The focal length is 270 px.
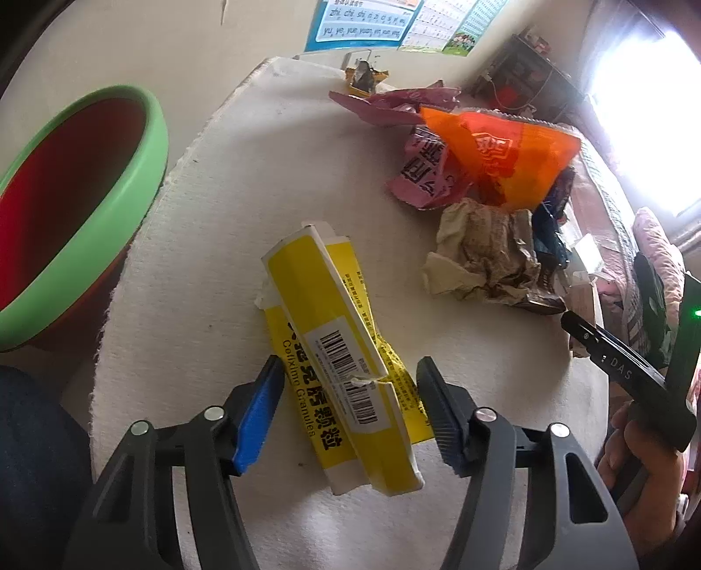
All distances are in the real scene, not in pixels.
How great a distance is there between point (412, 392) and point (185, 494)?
127 millimetres

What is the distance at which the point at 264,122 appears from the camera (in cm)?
18.1

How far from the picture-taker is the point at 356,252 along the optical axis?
167 mm

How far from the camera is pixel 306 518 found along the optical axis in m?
0.105

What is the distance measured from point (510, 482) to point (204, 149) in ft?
0.775

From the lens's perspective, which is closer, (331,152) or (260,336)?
(260,336)

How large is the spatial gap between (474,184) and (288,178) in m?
0.132

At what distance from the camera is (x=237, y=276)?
137mm

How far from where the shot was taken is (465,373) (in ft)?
0.539

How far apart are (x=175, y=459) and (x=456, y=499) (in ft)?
0.551

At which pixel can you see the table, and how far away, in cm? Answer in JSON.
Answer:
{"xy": [210, 210], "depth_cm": 14.3}

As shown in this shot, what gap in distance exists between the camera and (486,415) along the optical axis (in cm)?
7.0

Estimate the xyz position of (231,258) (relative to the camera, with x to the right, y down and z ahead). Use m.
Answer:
(-0.067, -0.021, 0.139)

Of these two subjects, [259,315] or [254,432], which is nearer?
[254,432]

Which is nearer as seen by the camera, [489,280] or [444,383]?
[444,383]

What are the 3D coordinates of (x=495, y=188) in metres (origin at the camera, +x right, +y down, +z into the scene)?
(0.100, -0.075, 0.158)

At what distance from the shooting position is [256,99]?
0.188 m

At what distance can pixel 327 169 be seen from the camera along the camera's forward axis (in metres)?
0.183
